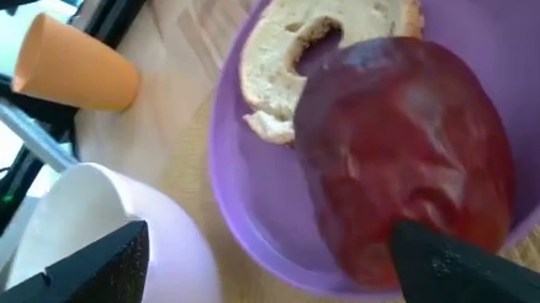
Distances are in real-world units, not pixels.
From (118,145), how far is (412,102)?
0.345m

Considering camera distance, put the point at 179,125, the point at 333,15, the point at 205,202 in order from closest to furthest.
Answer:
the point at 333,15 → the point at 205,202 → the point at 179,125

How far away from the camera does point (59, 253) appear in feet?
0.902

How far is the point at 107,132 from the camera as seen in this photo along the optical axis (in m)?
0.433

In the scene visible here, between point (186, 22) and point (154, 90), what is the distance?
7.1cm

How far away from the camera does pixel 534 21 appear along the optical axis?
161 millimetres

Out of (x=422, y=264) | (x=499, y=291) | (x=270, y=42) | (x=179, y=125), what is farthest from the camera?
(x=179, y=125)

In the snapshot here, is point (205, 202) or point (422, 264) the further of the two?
point (205, 202)

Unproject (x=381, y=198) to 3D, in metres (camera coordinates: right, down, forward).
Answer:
(0.033, 0.014, 0.122)

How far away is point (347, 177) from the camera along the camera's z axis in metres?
0.127

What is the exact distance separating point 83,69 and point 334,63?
0.971 ft

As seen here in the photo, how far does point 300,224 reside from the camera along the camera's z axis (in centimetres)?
22.0

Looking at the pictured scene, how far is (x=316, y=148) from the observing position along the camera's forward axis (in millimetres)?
137

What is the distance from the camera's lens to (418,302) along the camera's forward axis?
0.093 m

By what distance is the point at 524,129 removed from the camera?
16.0cm

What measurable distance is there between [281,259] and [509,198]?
0.114 metres

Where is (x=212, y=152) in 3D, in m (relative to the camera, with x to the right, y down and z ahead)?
(-0.036, 0.000, 0.249)

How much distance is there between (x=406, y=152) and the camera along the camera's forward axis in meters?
0.121

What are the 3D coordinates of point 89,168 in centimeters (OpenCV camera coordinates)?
(-10.4, 0.9, 22.1)

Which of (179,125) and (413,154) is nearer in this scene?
(413,154)

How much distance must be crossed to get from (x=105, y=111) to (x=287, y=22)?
0.836 ft

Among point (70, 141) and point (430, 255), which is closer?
point (430, 255)
